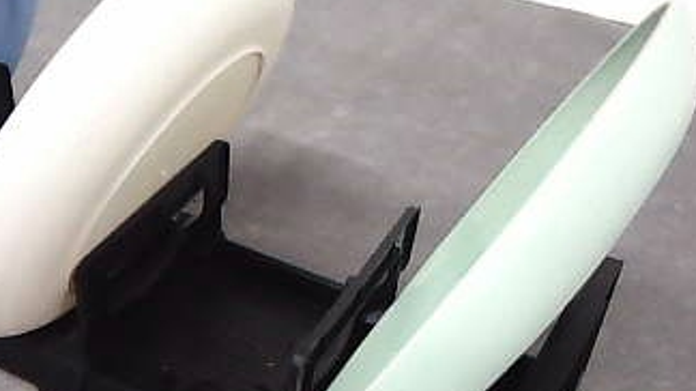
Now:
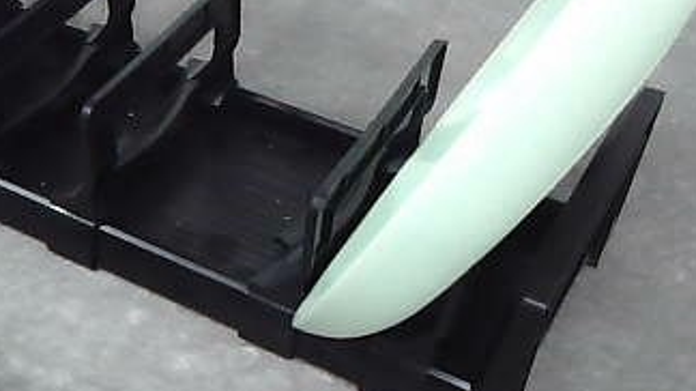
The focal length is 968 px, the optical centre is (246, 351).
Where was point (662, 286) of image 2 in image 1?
out of view
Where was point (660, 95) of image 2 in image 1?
[620, 263]
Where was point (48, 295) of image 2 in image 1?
out of view
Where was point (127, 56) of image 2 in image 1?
hidden
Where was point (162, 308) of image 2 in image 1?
out of view
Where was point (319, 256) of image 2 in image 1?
out of view
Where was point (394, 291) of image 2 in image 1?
out of view
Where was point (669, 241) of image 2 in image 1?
out of view
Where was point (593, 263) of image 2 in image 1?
out of view
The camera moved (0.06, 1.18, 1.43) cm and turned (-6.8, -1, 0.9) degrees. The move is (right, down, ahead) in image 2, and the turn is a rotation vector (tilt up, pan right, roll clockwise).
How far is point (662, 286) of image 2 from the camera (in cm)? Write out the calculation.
Same point in image 1: out of view, so can't triangulate
Estimated depth ≈ 38.8 cm
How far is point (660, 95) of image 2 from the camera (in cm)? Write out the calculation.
Same point in image 1: (620, 263)
Lens distortion: small
Corrected for the turn = (620, 263) rotated by (6.8, 1, -0.9) degrees = (644, 138)
Disparity in y = 138 − 95 = 43 px
Pixels from centre = 138 − 351 = -213 px
Depth = (focal length × move down − pixels from centre × move ahead) ÷ disparity = (968 × 1.18 − (-213) × 1.43) ÷ 43 = (1142.24 − (-304.59)) ÷ 43 = 1446.83 ÷ 43 = 33.6 cm
